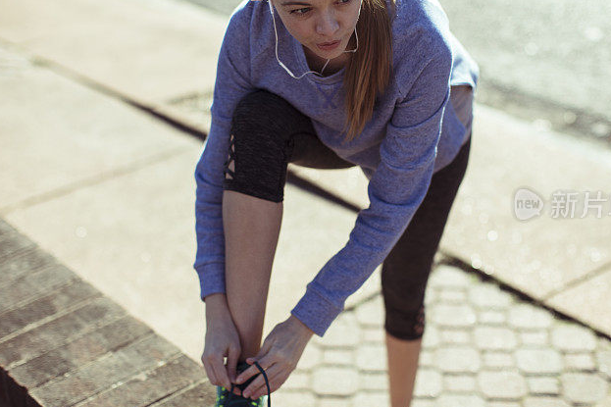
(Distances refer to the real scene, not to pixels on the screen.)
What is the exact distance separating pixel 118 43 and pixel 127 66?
461mm

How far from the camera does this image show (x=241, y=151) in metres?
1.71

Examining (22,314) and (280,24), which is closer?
(280,24)

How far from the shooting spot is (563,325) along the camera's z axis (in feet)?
9.12

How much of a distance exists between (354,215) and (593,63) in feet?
8.03

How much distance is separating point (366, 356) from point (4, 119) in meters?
2.54

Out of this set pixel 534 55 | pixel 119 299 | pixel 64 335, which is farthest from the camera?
pixel 534 55

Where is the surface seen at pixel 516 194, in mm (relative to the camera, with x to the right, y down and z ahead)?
(947, -40, 3549)

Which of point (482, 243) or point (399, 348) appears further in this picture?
point (482, 243)

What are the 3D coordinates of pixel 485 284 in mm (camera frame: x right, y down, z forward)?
(686, 309, 3008)

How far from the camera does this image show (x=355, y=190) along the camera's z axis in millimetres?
3580

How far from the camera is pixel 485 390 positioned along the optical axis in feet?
8.28

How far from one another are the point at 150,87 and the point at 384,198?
3.08 m

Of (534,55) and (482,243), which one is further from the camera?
(534,55)

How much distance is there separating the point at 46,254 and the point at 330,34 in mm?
1366

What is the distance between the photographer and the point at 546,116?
4.47 meters

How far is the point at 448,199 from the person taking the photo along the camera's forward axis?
2049mm

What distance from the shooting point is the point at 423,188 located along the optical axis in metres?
1.82

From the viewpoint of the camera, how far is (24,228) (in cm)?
334

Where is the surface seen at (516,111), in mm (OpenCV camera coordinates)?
(1209, -529, 4532)

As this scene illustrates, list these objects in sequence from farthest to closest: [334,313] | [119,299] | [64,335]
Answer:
[119,299] > [64,335] > [334,313]

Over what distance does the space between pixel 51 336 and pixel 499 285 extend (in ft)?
5.37

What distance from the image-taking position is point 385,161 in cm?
177
